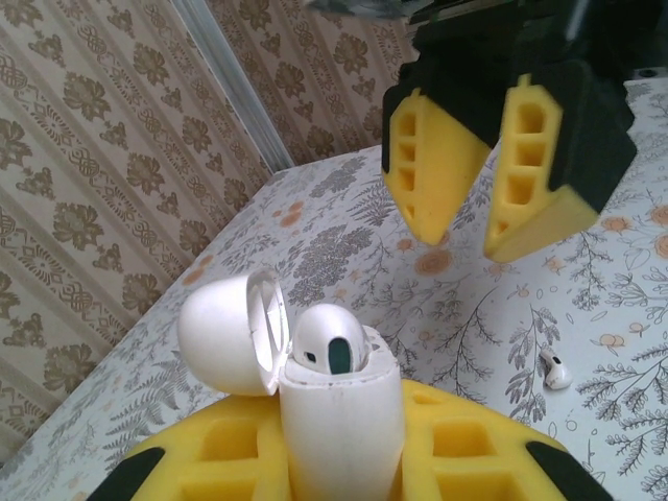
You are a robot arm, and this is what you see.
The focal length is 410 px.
The distance of the earbud @ (330,341) from the lid @ (233,320) is about 17 mm.
The distance from the camera to the lid is 69 mm.
Seen from the camera, the earbud @ (330,341) lies at a depth of 68 mm.
